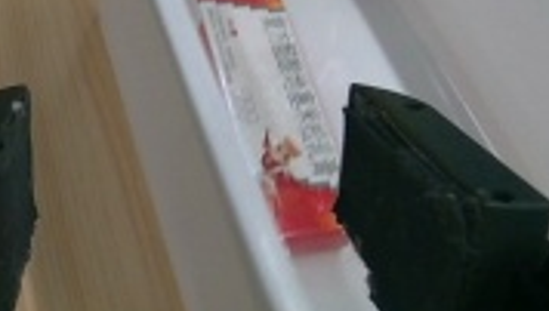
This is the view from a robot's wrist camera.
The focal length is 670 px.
**How far off is the spot at pixel (155, 133) from whoever took this picture? Reply in plain English.**
The spot at pixel (155, 133) appears at a camera distance of 9.7 in.

**I want the one farther from the camera, the spot at pixel (353, 195) or the spot at pixel (279, 195). Reply in plain English.**
Of the spot at pixel (353, 195) and the spot at pixel (279, 195), the more remote from the camera is the spot at pixel (279, 195).

**Please compute the straight-line distance between the spot at pixel (279, 195) and the packet at (276, 96). Reply in plain English.**
Between the spot at pixel (279, 195) and the packet at (276, 96), the distance is 1.8 in.

**How far is the packet at (276, 96) from me, looking through this camera? Reply in plain English.**
Looking through the camera, the packet at (276, 96) is about 11.2 in away.

**depth of the spot at pixel (399, 50)
Reply in plain English.**
In this image, the depth of the spot at pixel (399, 50) is roughly 13.7 in.

**Checking: how far is the spot at pixel (322, 192) from my camera right now? Reply in plain English.**
The range from the camera to the spot at pixel (322, 192) is 10.6 in.

**Where along the depth axis is the spot at pixel (266, 66), counting from the camera? Reply in plain English.**
The spot at pixel (266, 66) has a depth from the camera of 11.4 in.

